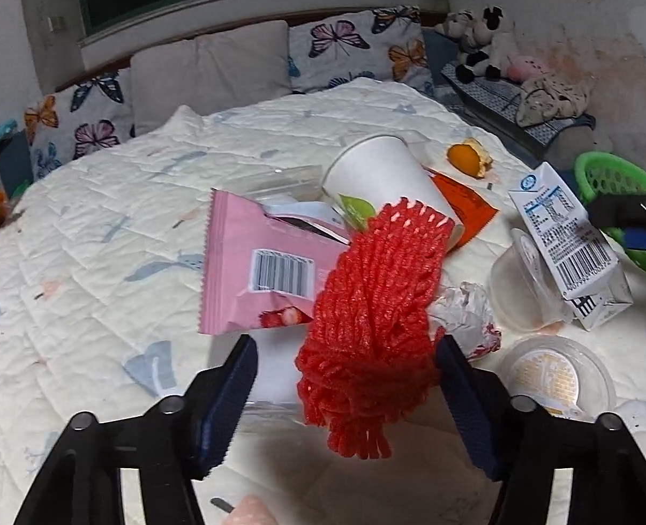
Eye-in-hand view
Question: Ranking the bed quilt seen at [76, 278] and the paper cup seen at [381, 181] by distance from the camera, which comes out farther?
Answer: The bed quilt is further away.

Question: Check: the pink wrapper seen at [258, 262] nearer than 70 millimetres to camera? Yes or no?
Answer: No.

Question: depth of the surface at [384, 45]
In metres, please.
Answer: 1.002 metres.

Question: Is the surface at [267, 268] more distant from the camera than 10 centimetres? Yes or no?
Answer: Yes.

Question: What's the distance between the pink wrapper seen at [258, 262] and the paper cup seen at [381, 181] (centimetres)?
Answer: Close to 9.7 centimetres.

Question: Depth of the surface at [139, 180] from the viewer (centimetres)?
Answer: Close to 37.4 centimetres.

